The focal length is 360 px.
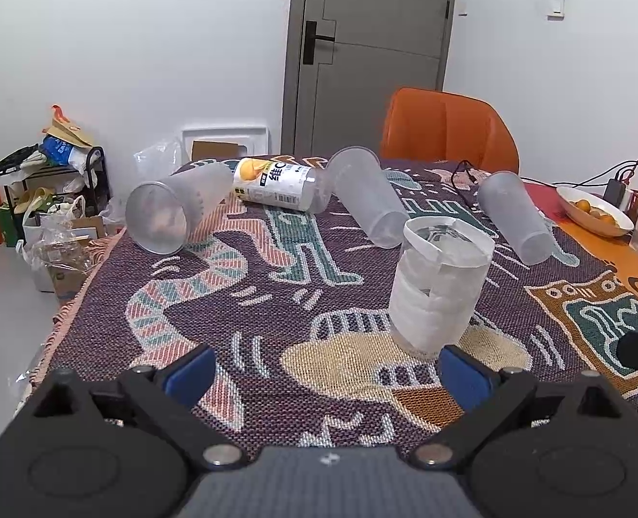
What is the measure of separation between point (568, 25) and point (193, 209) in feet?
4.473

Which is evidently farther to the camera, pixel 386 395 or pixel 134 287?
pixel 134 287

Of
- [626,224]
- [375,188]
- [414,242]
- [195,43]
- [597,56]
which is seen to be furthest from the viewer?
[195,43]

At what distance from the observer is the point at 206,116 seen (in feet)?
5.588

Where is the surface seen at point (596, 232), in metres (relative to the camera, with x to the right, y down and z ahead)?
(0.554, -0.055, 0.566)

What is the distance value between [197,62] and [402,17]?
108.4 centimetres

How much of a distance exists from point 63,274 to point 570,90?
1.930m

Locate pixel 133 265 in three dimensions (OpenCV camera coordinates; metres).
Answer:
(-0.203, 0.007, 0.359)

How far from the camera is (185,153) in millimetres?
1692

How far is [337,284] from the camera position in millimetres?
364

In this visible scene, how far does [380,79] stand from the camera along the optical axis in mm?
1737

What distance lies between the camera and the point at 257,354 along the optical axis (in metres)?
0.274

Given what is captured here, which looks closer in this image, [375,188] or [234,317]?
[234,317]

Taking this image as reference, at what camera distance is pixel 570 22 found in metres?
0.833

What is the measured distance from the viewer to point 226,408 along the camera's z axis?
0.751ft

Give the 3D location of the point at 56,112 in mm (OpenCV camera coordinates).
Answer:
(-1403, -781, 1428)

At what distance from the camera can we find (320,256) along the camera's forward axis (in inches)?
16.00

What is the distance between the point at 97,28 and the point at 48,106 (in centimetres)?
50.4

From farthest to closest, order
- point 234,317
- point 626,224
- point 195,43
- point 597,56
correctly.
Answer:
point 195,43 → point 597,56 → point 626,224 → point 234,317

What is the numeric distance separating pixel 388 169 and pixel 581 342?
0.490m

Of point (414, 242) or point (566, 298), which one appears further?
point (566, 298)

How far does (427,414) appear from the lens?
9.34 inches

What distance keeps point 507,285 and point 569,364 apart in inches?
5.04
